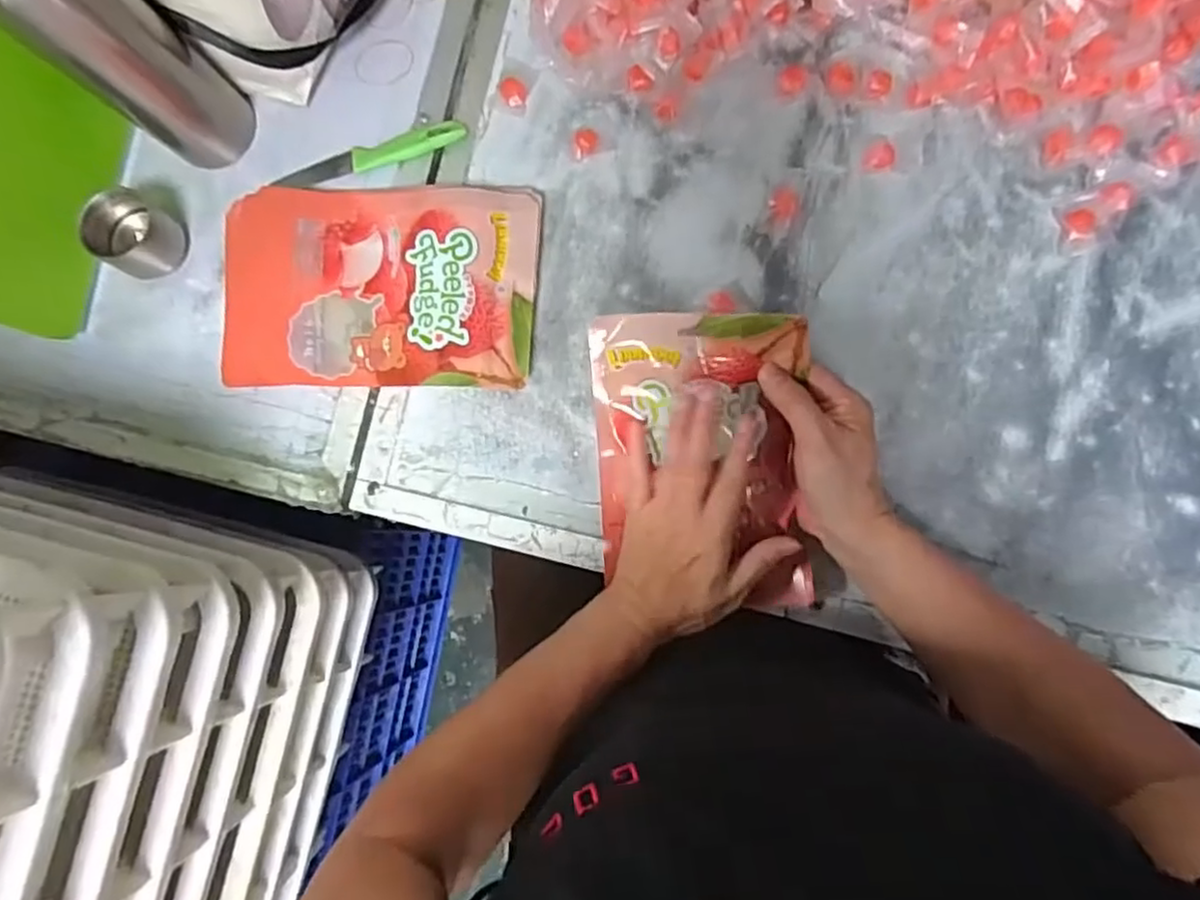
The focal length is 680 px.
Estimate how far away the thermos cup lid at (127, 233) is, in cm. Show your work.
Endpoints: (86, 203), (180, 266)
Actual size ≈ 9.6 cm
Size in the image = √((180 - 86)² + (266 - 203)²) = 113 px
Distance from the camera = focal length · actual size / size in the image = 680 · 9.6 / 113 = 57.8 cm
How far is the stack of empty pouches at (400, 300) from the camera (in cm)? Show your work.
Endpoints: (224, 285), (537, 285)
Actual size ≈ 25.8 cm
Size in the image = 537 - 224 = 313 px
Distance from the camera = focal length · actual size / size in the image = 680 · 25.8 / 313 = 56.1 cm
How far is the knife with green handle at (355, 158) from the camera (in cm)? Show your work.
Endpoints: (272, 186), (463, 124)
Actual size ≈ 17.4 cm
Size in the image = √((463 - 272)² + (186 - 124)²) = 201 px
Distance from the camera = focal length · actual size / size in the image = 680 · 17.4 / 201 = 58.9 cm
